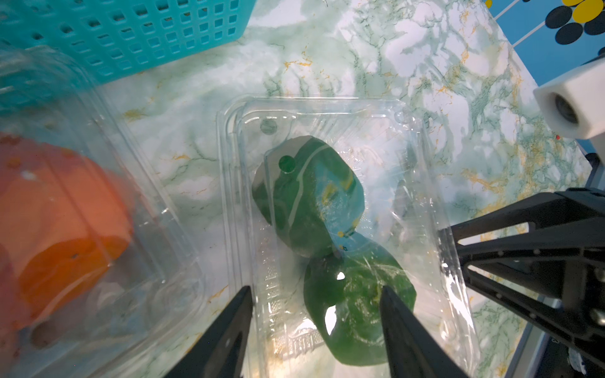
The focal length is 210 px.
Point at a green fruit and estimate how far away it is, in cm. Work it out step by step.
Position in the image: (345, 280)
Edges: (317, 330), (405, 275)
Span in the image = sqrt((405 - 317)^2 + (330 - 275)^2) = 104 px
True span: about 6.2 cm
Depth = focal length * true span / span in the image = 210 * 6.2 / 104 = 12.5 cm
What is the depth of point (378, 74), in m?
0.233
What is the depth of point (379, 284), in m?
0.126
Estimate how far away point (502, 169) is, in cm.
26.9
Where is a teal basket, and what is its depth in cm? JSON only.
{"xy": [120, 37], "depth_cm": 11.5}
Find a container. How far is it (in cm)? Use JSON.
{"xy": [372, 130], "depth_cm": 21.6}
